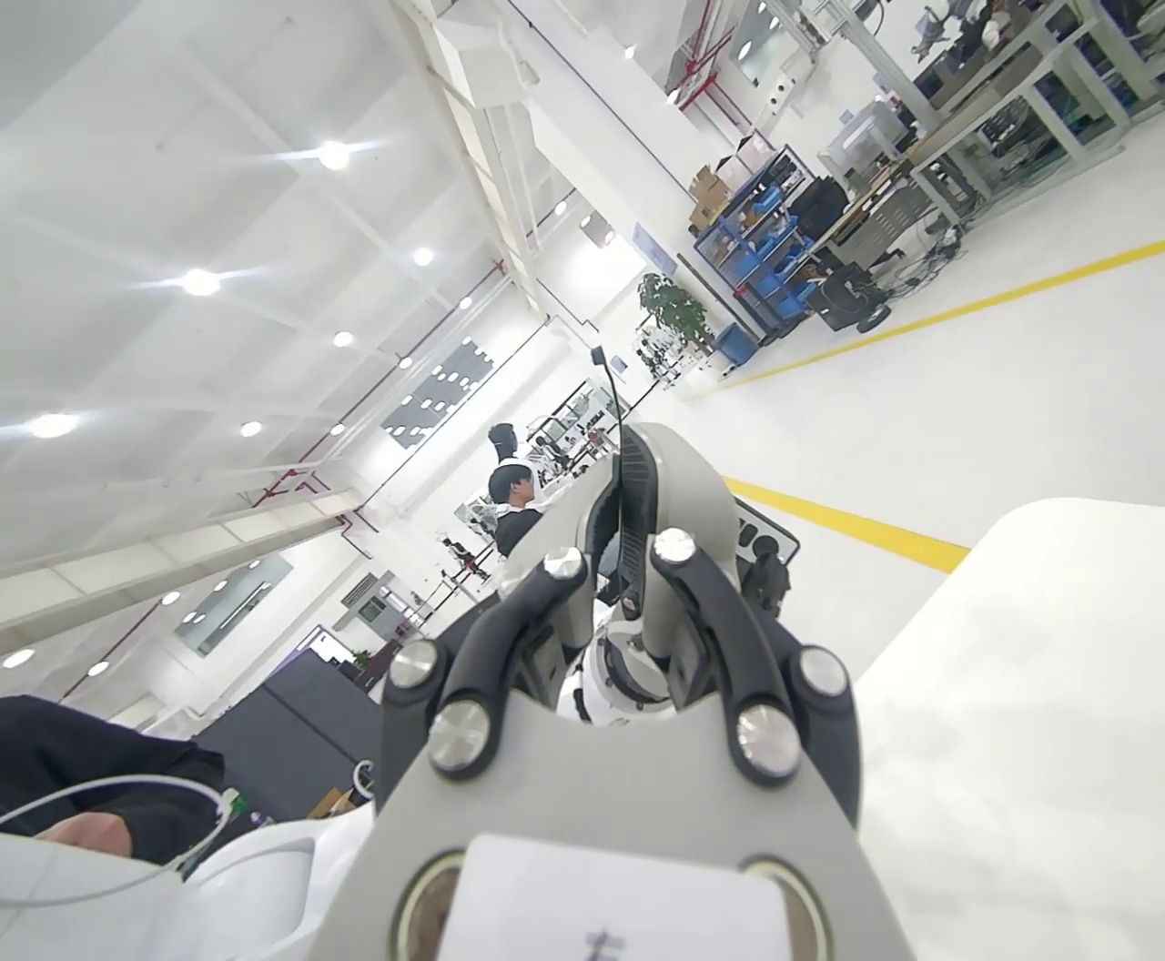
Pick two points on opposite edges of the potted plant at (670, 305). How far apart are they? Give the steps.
True span ≈ 120.1 cm
Edge pixels: (640, 283), (708, 333)
Span in the image = √((708 - 640)² + (333 - 283)²) = 84 px
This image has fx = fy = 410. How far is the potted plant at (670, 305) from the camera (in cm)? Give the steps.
Distance = focal length × true span / span in the image = 410 × 120.1 / 84 = 586.2 cm
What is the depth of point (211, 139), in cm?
328.3
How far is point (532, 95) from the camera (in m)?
4.57
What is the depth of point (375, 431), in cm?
724.0
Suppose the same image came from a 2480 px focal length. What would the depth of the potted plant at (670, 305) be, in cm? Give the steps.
Distance = focal length × true span / span in the image = 2480 × 120.1 / 84 = 3545.8 cm
